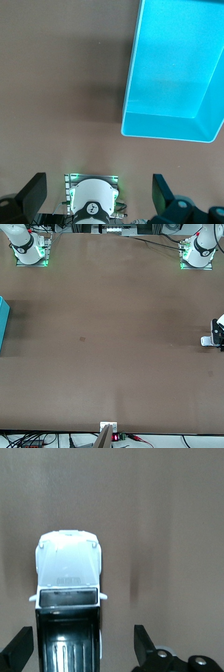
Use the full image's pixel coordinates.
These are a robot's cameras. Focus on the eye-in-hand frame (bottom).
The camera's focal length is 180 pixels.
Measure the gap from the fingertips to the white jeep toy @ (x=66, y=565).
0.067m

